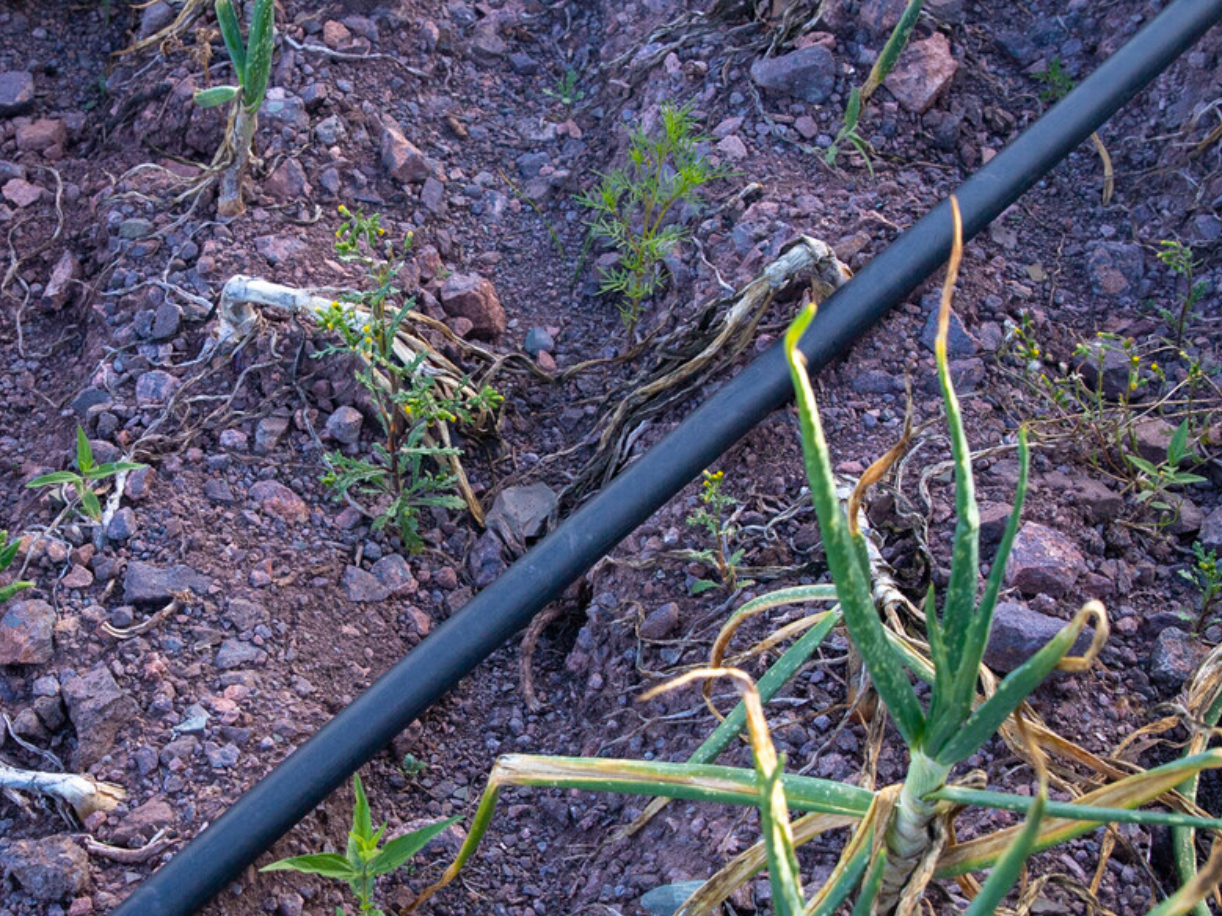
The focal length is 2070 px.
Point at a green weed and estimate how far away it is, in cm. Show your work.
Position in the image: (397, 394)
Opposite edges: (372, 218), (419, 545)
Apparent span = sqrt((419 - 372)^2 + (545 - 218)^2) = 330 px
True span ≈ 9.0 cm
Depth = focal length * true span / apparent span = 2070 * 9.0 / 330 = 56.5 cm
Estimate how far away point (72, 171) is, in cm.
64.5
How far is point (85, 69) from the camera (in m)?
0.671
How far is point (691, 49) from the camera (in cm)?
64.7
